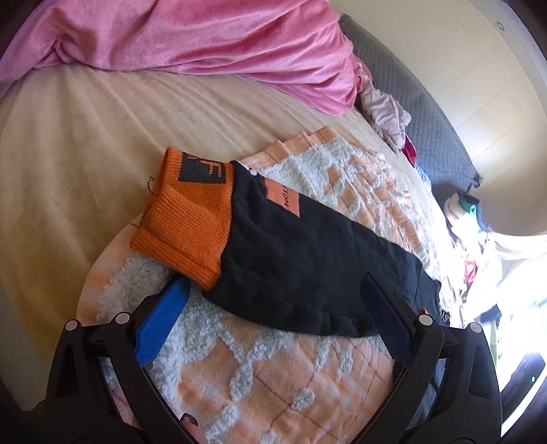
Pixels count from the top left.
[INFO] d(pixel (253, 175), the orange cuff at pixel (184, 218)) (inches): 3
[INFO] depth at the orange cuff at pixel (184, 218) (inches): 4
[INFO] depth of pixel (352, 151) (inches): 12
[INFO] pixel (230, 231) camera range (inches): 5
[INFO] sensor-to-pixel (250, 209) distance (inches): 6
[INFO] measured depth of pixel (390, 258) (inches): 10
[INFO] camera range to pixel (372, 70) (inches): 56
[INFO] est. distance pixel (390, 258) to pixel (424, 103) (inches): 79
